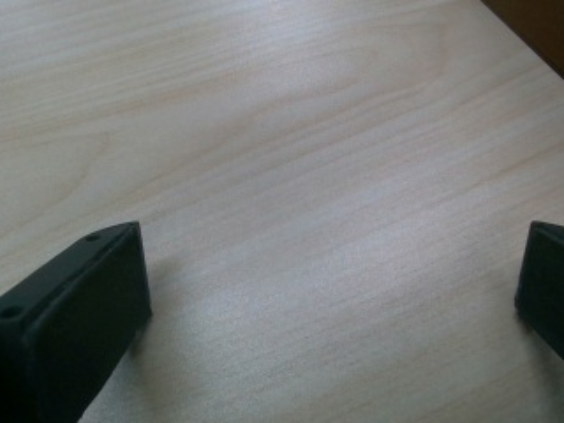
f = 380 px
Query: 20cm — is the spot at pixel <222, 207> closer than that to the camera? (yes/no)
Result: Yes
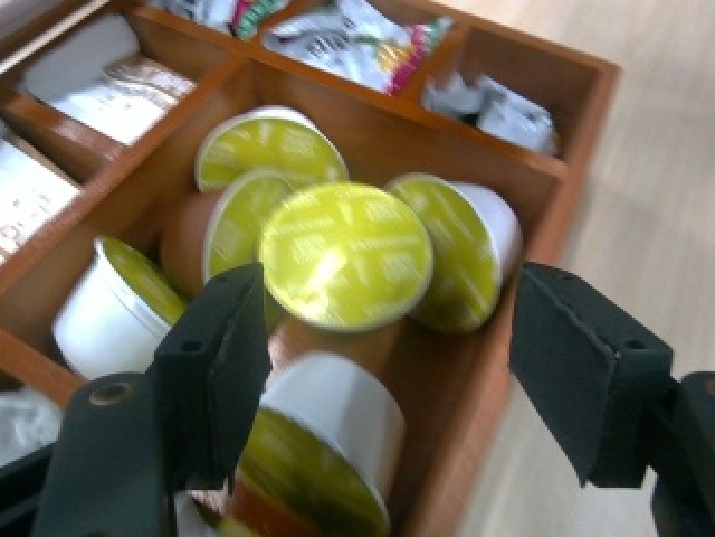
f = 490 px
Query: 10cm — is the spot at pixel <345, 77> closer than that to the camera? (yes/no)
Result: No
